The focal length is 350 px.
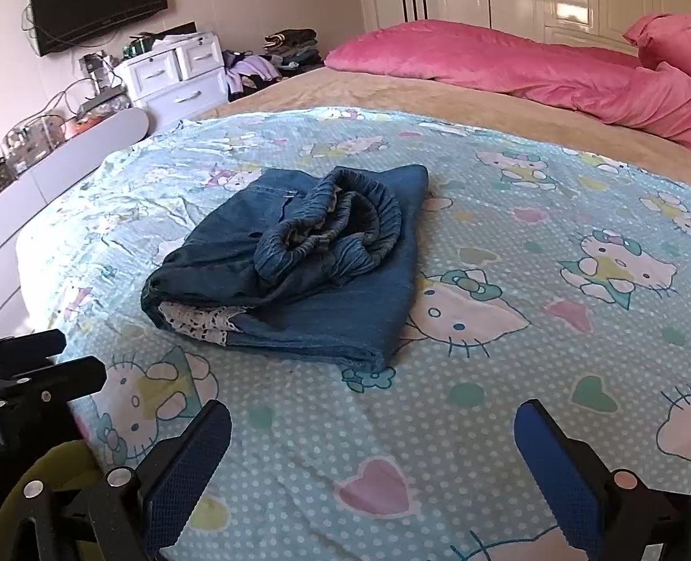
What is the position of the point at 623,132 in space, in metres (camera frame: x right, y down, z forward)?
(0.559, -0.323, 0.508)

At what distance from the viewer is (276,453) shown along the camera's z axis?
0.527 ft

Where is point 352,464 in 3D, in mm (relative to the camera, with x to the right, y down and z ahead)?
(2, 86, 150)

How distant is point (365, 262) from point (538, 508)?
0.570ft

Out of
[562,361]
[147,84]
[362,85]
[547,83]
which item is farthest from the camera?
[147,84]

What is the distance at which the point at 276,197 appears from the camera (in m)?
0.31

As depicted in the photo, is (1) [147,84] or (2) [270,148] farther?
(1) [147,84]

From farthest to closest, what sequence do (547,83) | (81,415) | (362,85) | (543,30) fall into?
(543,30), (362,85), (547,83), (81,415)

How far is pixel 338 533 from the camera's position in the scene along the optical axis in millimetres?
124

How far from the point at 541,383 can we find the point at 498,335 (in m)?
0.04

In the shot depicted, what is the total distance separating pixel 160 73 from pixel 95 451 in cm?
180.5

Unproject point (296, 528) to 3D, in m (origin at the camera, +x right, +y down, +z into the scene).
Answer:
(-0.024, 0.111, 0.130)

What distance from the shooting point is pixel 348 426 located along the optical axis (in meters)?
0.17

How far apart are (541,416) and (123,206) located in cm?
61.4

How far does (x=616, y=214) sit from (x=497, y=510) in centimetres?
32.2

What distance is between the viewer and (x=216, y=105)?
166.7cm

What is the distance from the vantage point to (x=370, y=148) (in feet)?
1.55

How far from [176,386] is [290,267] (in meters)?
0.11

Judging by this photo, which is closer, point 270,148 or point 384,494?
point 384,494

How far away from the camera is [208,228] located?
0.904ft

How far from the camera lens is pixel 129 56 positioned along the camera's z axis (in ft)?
4.35

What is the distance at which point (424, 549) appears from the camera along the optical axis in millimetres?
111

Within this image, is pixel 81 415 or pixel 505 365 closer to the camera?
pixel 505 365
